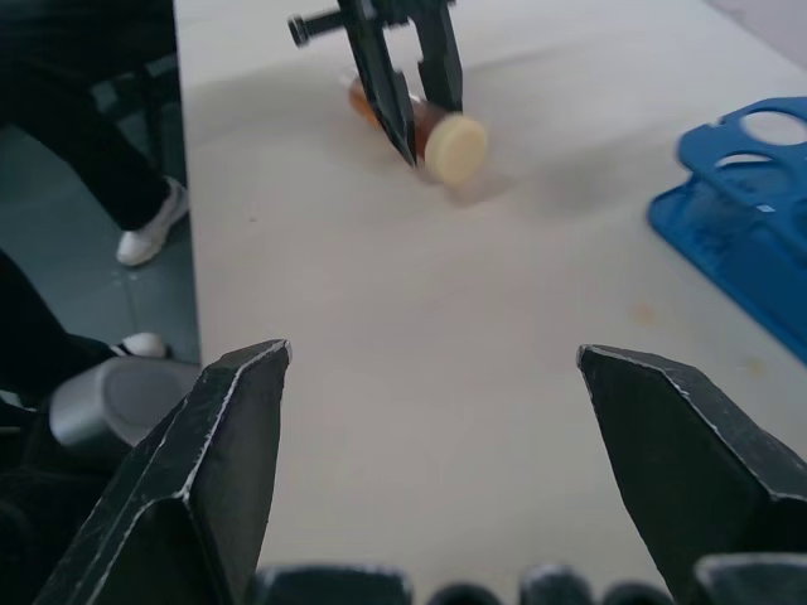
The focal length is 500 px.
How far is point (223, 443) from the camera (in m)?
0.065
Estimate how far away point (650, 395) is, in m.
0.077
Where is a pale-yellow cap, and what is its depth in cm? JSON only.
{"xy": [455, 154], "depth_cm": 24.4}
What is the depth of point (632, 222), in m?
0.260
